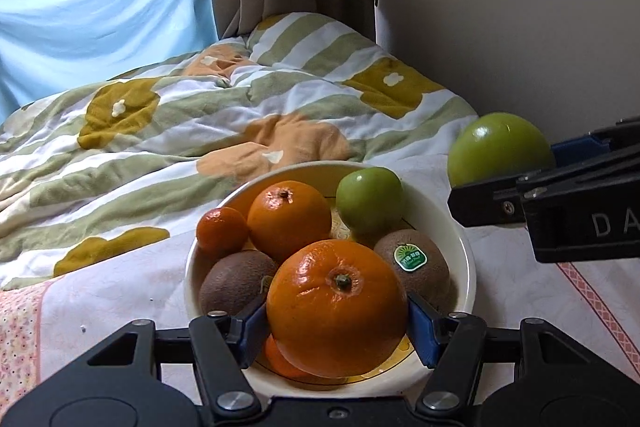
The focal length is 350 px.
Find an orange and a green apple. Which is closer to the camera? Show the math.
Orange: pixel (337, 311), depth ≈ 11.5 cm
Green apple: pixel (371, 195), depth ≈ 25.5 cm
Depths: 11.5 < 25.5
Closer to the camera: orange
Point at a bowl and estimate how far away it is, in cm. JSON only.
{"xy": [428, 216], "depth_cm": 27.1}
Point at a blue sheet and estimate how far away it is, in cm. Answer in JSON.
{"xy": [119, 1], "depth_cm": 93.5}
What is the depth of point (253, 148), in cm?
65.8
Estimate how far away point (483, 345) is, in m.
0.085
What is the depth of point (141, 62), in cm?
113.1
